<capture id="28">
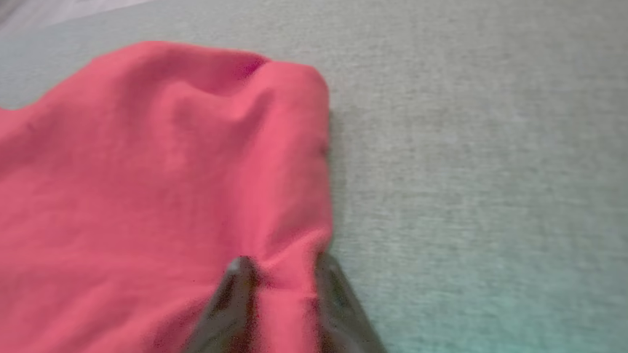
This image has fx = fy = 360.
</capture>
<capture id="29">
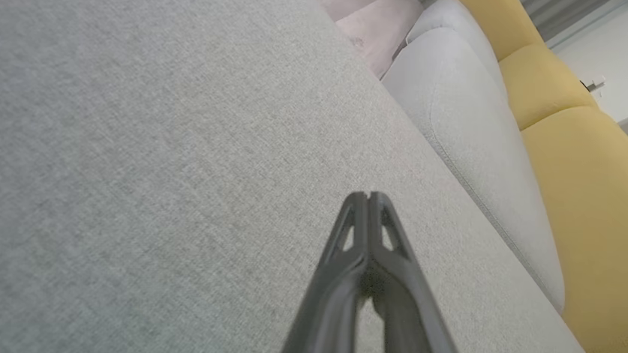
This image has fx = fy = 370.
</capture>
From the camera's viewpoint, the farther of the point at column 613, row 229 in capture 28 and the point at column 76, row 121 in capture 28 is the point at column 76, row 121 in capture 28.
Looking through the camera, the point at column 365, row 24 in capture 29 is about 67.9in away.
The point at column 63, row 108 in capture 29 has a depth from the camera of 6.0in.
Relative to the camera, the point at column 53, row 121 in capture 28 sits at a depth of 4.6in.
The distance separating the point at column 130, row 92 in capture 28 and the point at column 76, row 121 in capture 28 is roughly 0.8in.
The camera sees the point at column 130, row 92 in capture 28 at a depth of 5.1in.
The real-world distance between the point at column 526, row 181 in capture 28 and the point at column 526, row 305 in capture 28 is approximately 1.4in.
